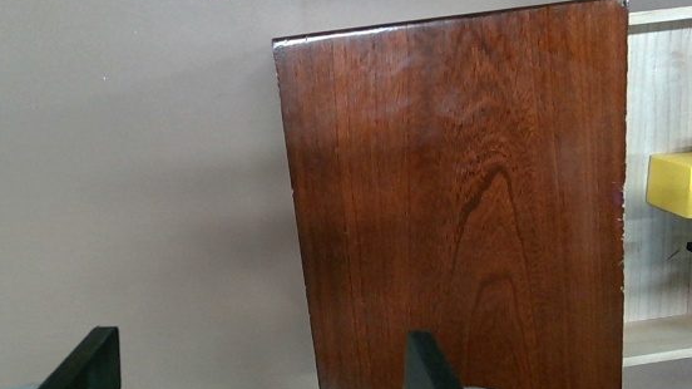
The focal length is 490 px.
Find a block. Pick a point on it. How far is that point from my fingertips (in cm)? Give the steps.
Where the fingertips would meet: pixel (264, 341), depth ≈ 16.4 cm
Block: pixel (668, 186), depth ≈ 44.9 cm
Ahead = object depth − fingertip depth = 44.9 − 16.4 = 28.5 cm
Right of the fingertips ≈ 35.9 cm
Down from the fingertips ≈ -3.5 cm
Straight-line distance = √(ahead² + right² + down²) = √(28.5² + 35.9² + (-3.5)²) = 46.0 cm
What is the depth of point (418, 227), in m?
0.375
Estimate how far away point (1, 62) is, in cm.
54.7
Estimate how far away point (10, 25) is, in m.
0.539
